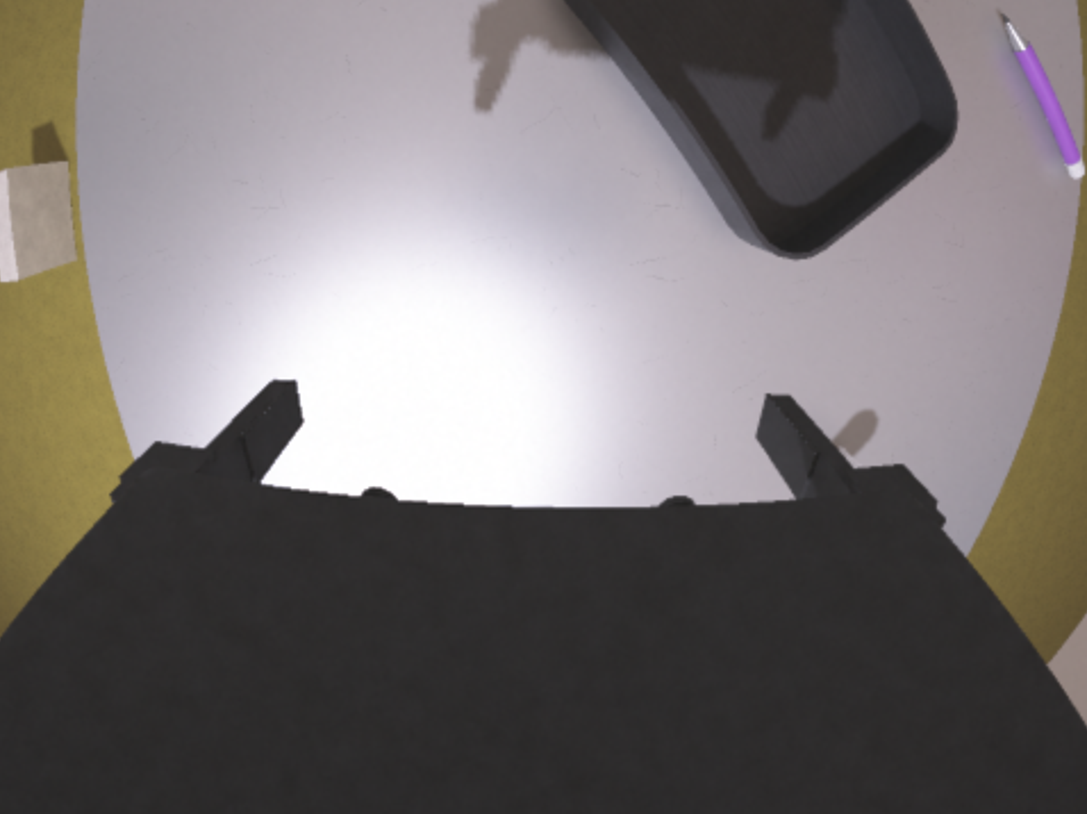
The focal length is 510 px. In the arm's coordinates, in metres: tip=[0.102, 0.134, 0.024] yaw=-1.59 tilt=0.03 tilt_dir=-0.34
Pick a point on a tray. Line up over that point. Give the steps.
Tray: at (760, 37)
Going straight down, the gripper lands at: (531, 290)
Offset right in the image ≈ 0.090 m
Offset up in the image ≈ 0.115 m
Image right, in the arm's axes = (cos(yaw), sin(yaw)) = (cos(-1.59), sin(-1.59)) = (-0.019, -1.000)
Image up, in the arm's axes = (-sin(yaw), cos(yaw)) = (1.000, -0.019)
Move = offset right × image right + offset up × image up = 0.090 × (-0.019, -1.000) + 0.115 × (1.000, -0.019) = (0.113, -0.092) m
Target = tip + move = (0.102, 0.134) + (0.113, -0.092) = (0.215, 0.042) m
Length of the move = √(0.113² + (-0.092)²) = 0.146 m
Lined up to begin with (within 0.02 m)? 0.146 ≥ 0.02, so no
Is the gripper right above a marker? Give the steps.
Marker: at (1047, 101)
Going straight down, the gripper lands at: (531, 290)
Offset right in the image ≈ 0.288 m
Offset up in the image ≈ 0.137 m
Image right, in the arm's axes = (cos(yaw), sin(yaw)) = (cos(-1.59), sin(-1.59)) = (-0.019, -1.000)
Image up, in the arm's axes = (-sin(yaw), cos(yaw)) = (1.000, -0.019)
Move = offset right × image right + offset up × image up = 0.288 × (-0.019, -1.000) + 0.137 × (1.000, -0.019) = (0.132, -0.291) m
Target = tip + move = (0.102, 0.134) + (0.132, -0.291) = (0.234, -0.157) m
Length of the move = √(0.132² + (-0.291)²) = 0.320 m
Lined up (within 0.02 m)? 0.320 ≥ 0.02, so no
